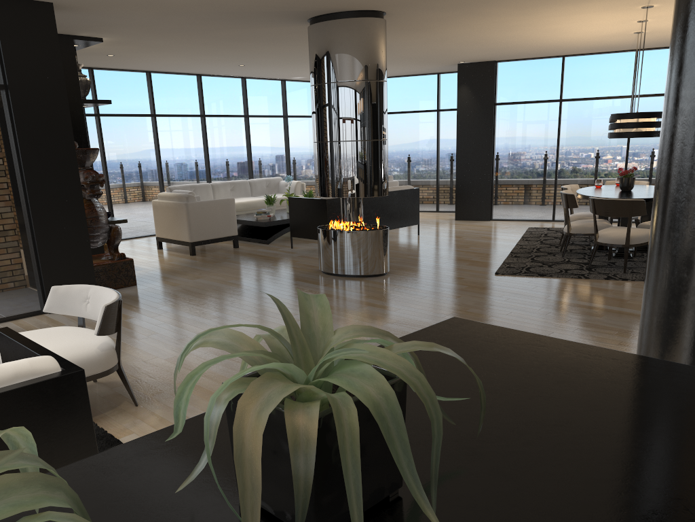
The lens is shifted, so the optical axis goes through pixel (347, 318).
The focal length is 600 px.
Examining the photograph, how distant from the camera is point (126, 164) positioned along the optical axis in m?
10.1

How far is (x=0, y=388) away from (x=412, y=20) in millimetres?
6098

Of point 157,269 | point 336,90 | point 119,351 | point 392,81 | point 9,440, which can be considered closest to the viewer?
point 9,440

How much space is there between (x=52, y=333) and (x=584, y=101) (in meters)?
9.39

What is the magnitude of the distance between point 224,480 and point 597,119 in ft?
35.4

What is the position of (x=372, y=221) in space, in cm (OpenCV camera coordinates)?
(29, -108, 673)

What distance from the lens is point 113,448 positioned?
0.84m

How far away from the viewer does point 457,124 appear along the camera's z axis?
1079 cm

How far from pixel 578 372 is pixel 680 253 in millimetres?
1115

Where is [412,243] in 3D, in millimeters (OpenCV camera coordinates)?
(974, -1111, 8909)

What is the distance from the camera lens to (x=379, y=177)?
649cm

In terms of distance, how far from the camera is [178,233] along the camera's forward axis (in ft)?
28.3

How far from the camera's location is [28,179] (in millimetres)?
5375

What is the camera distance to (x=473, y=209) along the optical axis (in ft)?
36.4

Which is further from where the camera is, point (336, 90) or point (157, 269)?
point (157, 269)

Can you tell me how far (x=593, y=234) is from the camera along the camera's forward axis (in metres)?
7.18

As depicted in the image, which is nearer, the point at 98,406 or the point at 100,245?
the point at 98,406

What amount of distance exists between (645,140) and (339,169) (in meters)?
6.12

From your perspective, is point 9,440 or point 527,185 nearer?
point 9,440

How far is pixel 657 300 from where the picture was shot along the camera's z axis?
79.2 inches

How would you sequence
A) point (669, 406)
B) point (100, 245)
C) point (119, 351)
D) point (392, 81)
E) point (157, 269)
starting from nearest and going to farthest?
point (669, 406)
point (119, 351)
point (100, 245)
point (157, 269)
point (392, 81)

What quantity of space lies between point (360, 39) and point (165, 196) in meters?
4.02

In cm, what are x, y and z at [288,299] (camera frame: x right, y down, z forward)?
(-59, -19, 594)
